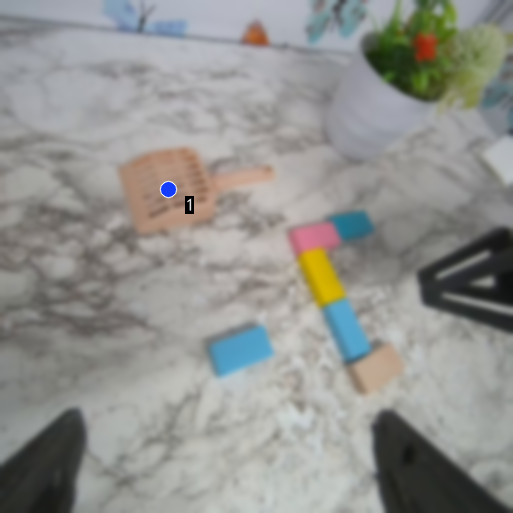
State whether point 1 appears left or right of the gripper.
Left.
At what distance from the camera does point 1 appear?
12.7 inches.
